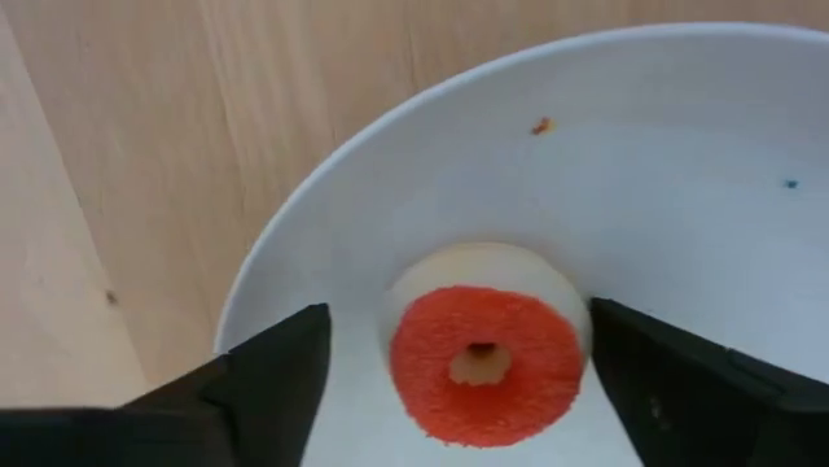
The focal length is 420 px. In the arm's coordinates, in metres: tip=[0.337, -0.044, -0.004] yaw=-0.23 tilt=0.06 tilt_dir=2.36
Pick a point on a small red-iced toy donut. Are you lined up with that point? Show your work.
Small red-iced toy donut: pixel (486, 363)
Where the gripper would land: (456, 310)
Gap right in the picture ≈ 0.006 m
Gap up in the picture ≈ -0.005 m
Picture right, in the arm's axes = (cos(yaw), sin(yaw)) = (cos(-0.23), sin(-0.23)) = (0.974, -0.228)
Picture up, in the arm's axes = (-sin(yaw), cos(yaw)) = (0.228, 0.974)
Move = gap right × picture right + gap up × picture up = 0.006 × (0.974, -0.228) + (-0.005) × (0.228, 0.974) = (0.005, -0.006) m
Target = tip + move = (0.337, -0.044) + (0.005, -0.006) = (0.342, -0.050) m
Length of the move = √(0.005² + (-0.006)²) = 0.008 m
Lined up (within 0.02 m)? 0.008 < 0.02, so yes
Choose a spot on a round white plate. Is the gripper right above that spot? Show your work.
Round white plate: pixel (674, 156)
Where the gripper would land: (456, 310)
Gap right in the picture ≈ 0.047 m
Gap up in the picture ≈ 0.040 m
Picture right, in the arm's axes = (cos(yaw), sin(yaw)) = (cos(-0.23), sin(-0.23)) = (0.974, -0.228)
Picture up, in the arm's axes = (-sin(yaw), cos(yaw)) = (0.228, 0.974)
Move = gap right × picture right + gap up × picture up = 0.047 × (0.974, -0.228) + 0.040 × (0.228, 0.974) = (0.055, 0.028) m
Target = tip + move = (0.337, -0.044) + (0.055, 0.028) = (0.392, -0.016) m
Length of the move = √(0.055² + 0.028²) = 0.062 m
Lined up (within 0.02 m)? 0.062 ≥ 0.02, so no
